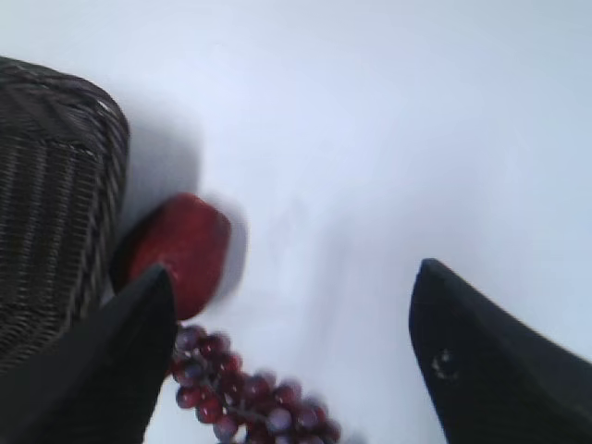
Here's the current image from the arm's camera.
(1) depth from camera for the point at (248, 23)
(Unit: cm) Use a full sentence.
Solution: The point at (248, 23) lies at roughly 34.1 cm from the camera.
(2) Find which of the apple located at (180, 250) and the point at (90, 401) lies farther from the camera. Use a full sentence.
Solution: Comparing the apple located at (180, 250) with the point at (90, 401), the object at greater depth is the apple located at (180, 250).
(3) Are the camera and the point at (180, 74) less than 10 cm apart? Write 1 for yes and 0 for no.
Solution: 0
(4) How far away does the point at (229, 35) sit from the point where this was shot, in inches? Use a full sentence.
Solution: Seen from the camera, the point at (229, 35) lies at a depth of 13.4 in.
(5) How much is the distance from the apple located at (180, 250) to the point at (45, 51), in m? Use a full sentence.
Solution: The distance from the apple located at (180, 250) to the point at (45, 51) is 0.191 m.
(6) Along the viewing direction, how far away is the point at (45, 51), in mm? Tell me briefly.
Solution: The point at (45, 51) is at a depth of 339 mm.
